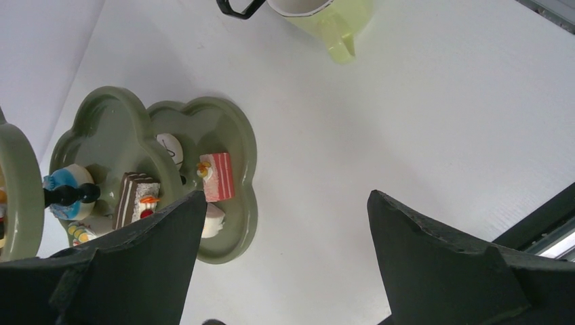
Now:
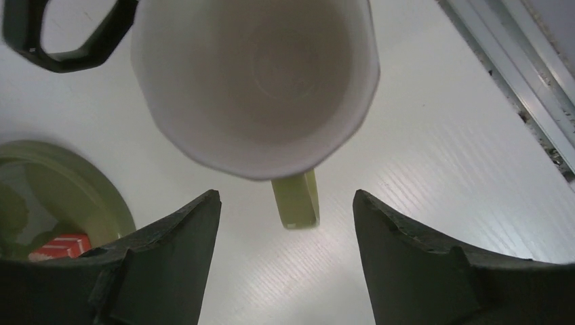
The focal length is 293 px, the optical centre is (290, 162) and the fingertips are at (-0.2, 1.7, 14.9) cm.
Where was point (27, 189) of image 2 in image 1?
[200, 126]
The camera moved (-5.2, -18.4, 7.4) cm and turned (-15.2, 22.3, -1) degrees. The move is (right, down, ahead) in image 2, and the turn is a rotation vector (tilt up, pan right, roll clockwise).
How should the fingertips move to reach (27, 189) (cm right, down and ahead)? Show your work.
In image 1: (200, 126)
Lens distortion: small
Without the rotation = (200, 126) rotated by (15.2, -22.3, 1) degrees = (35, 17)
Shift in y = 17 - 189 = -172 px
Pixels from centre = 17 - 162 = -145 px
Depth = (focal length × move down - pixels from centre × move ahead) / shift = (293 × (-18.4) - (-145) × 7.4) / (-172) = (-5391.2 - (-1073)) / (-172) = -4318.2 / (-172) = 25.1 cm
Right of the camera ≈ -22.8 cm
Down from the camera ≈ 2.4 cm
Offset = (right, down, depth) - fingertips = (-22.8, 2.4, 25.1) - (-0.2, 1.7, 14.9) = (-22.6, 0.7, 10.2) cm
Is that point where the fingertips would close? no
